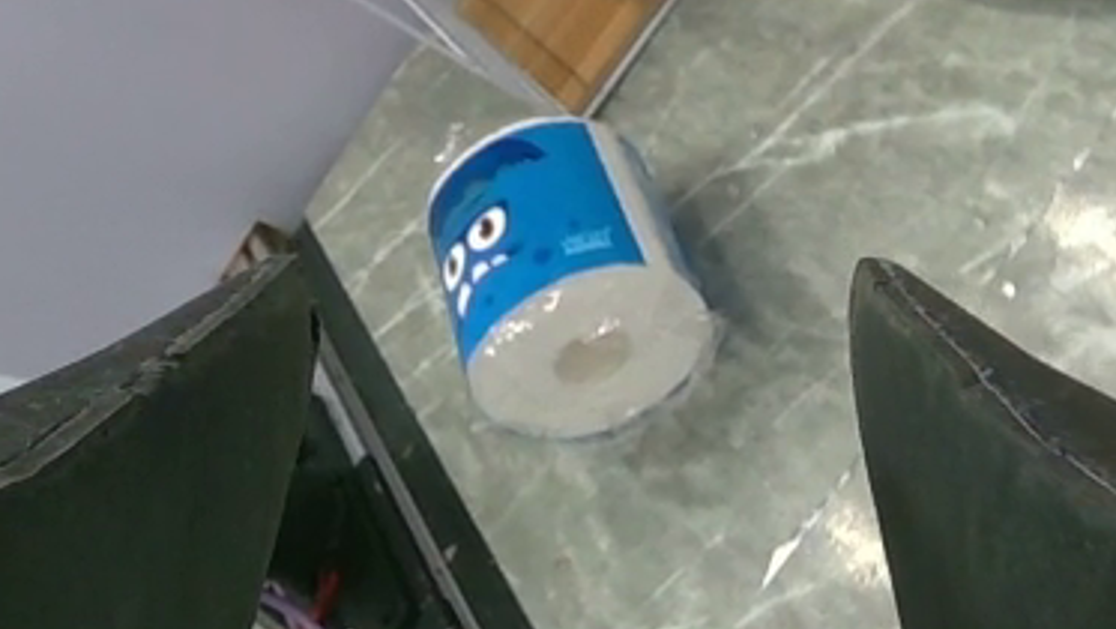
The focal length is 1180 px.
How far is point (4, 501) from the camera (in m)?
0.076
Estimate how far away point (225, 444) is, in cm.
11.6
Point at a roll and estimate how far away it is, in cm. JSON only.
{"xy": [578, 313], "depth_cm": 47.8}
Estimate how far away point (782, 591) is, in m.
0.461
